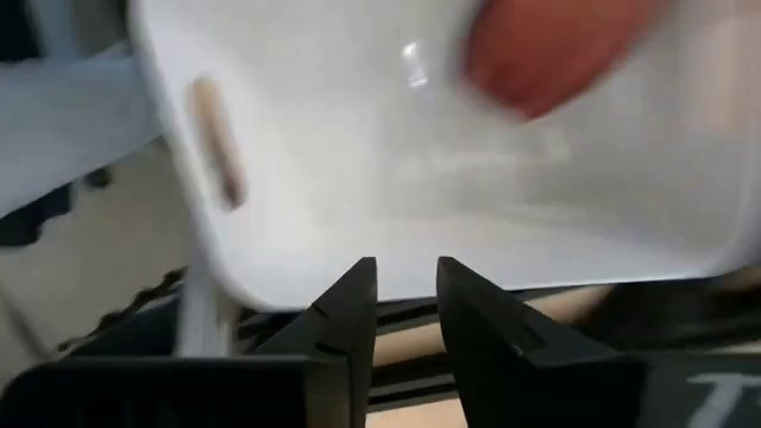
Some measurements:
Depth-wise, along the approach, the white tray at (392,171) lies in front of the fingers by 12.0 cm.
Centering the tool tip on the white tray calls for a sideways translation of 0.4 cm left.
